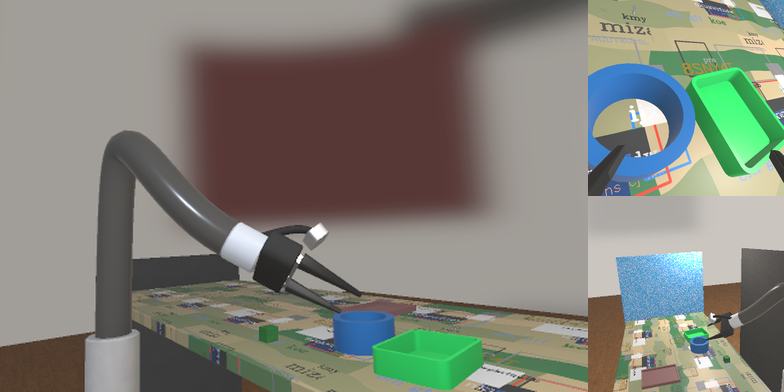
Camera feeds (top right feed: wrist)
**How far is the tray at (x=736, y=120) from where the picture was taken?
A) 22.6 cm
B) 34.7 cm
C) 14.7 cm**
A) 22.6 cm

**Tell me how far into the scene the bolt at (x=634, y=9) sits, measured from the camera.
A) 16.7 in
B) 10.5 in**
B) 10.5 in

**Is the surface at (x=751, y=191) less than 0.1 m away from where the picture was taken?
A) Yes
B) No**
B) No

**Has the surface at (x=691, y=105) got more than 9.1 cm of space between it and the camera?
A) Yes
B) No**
A) Yes

